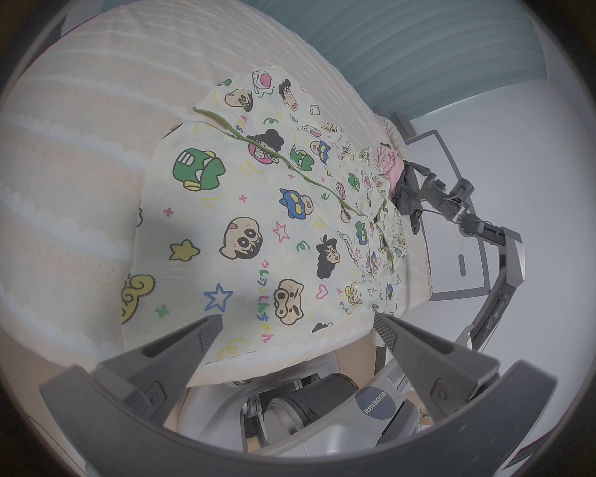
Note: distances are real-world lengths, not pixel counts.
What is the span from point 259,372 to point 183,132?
0.264 metres

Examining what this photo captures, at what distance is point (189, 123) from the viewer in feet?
0.411

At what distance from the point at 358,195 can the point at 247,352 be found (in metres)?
0.349

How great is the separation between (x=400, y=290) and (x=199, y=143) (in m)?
0.621

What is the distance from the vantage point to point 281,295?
161 millimetres

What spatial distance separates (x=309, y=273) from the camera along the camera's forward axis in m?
0.194

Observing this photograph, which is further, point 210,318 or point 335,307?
point 335,307

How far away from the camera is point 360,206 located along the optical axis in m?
0.334

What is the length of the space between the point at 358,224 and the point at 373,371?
154.4 centimetres

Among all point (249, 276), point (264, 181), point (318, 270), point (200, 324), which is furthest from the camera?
point (318, 270)

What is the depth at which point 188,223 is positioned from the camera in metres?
0.117

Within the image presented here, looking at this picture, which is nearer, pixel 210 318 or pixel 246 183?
pixel 210 318

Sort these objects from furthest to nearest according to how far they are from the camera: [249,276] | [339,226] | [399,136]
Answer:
[399,136], [339,226], [249,276]

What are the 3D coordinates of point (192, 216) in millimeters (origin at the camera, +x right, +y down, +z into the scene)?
(-88, -18, 120)

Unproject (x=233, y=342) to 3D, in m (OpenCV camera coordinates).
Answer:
(-0.054, 0.088, 0.117)

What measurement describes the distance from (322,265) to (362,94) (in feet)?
5.846

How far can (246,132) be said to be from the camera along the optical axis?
0.560ft

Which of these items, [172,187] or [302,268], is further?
[302,268]

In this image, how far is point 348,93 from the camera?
67.2 cm

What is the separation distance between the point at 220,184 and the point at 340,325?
24.5cm

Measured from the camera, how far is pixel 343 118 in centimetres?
45.7

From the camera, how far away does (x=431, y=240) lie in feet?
3.452

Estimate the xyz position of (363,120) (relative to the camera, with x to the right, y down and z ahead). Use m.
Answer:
(0.334, -0.596, 0.666)
